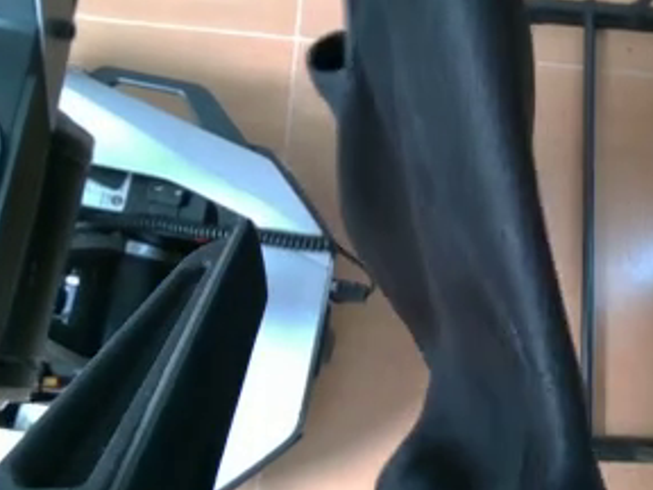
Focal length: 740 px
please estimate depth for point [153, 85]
approx. 96.1 centimeters
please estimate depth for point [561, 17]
approx. 114.3 centimeters
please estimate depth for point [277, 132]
approx. 112.3 centimeters
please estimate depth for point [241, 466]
approx. 87.9 centimeters
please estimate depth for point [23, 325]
approx. 46.6 centimeters
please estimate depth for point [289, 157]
approx. 111.6 centimeters
